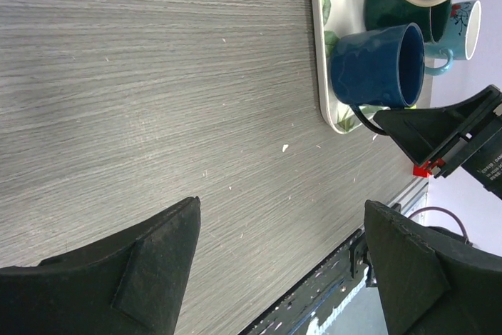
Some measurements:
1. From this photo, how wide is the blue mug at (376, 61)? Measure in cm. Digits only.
7.9
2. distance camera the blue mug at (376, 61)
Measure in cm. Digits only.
31.1
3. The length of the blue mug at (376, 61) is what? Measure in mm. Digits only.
112
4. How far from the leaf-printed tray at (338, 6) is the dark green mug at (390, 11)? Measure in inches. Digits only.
2.9
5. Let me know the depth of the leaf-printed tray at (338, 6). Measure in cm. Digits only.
35.8
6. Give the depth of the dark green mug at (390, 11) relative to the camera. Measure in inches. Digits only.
15.0
